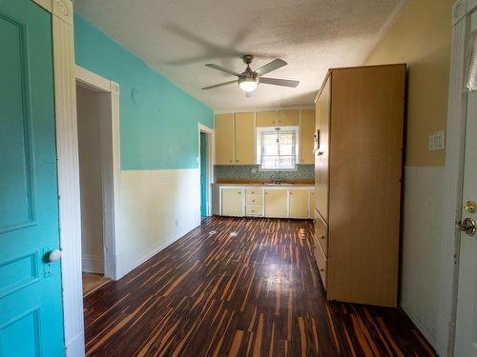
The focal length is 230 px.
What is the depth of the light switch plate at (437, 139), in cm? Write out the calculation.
Opposite edges: (437, 131), (437, 150)
Actual size: about 12.6 cm
Apparent size = 150 - 131 = 19 px
Distance = focal length * actual size / apparent size = 230 * 12.6 / 19 = 152.5 cm
